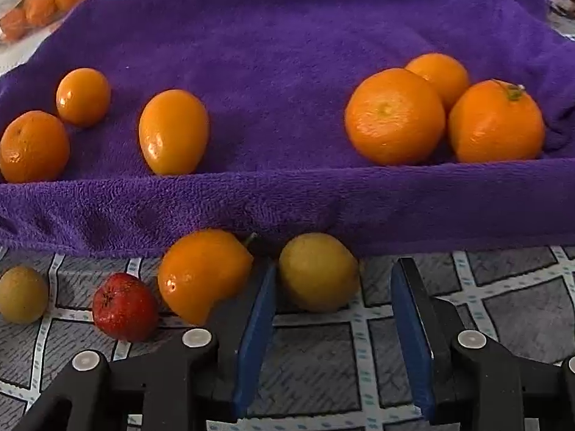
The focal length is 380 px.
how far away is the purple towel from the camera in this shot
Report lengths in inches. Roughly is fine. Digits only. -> 9
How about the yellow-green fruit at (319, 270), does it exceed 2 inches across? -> No
